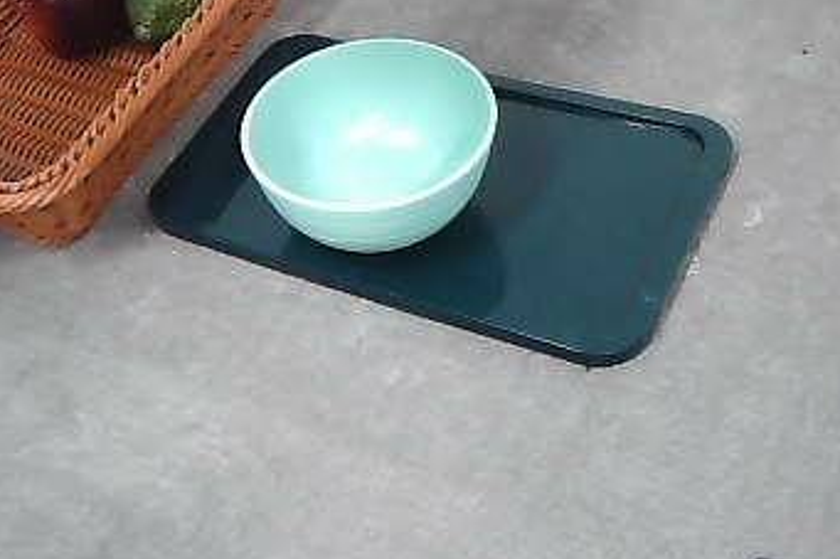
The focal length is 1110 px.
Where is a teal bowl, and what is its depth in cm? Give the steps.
Location: (368, 139)
Edge pixels: (242, 146), (488, 146)
Apparent size = 488 − 242 = 246 px
Physical size ≈ 11.5 cm
Distance from the camera = focal length × physical size ÷ apparent size = 1110 × 11.5 ÷ 246 = 51.9 cm
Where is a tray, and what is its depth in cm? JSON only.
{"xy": [565, 254], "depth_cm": 52.4}
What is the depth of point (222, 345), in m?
0.525
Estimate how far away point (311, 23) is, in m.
0.672
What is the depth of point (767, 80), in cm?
58.4
